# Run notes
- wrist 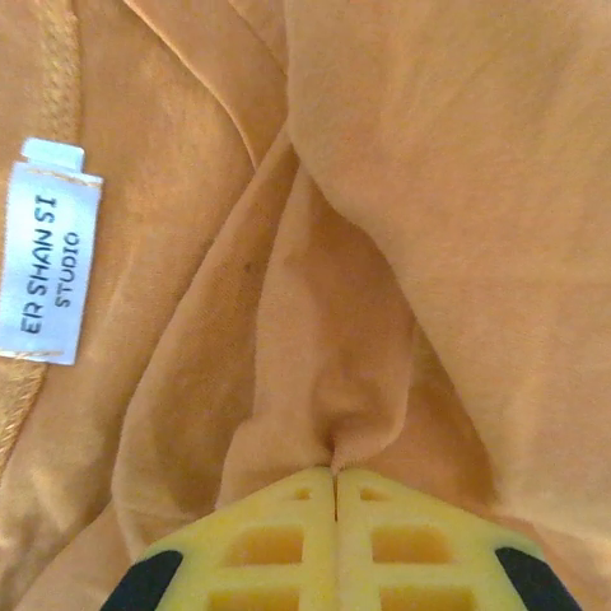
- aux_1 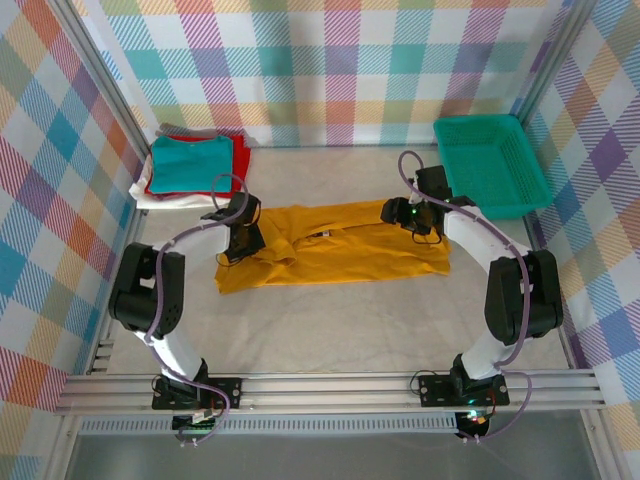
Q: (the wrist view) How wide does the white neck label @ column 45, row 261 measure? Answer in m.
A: 0.018 meters
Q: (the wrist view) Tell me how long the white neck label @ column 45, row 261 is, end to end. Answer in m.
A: 0.047 meters
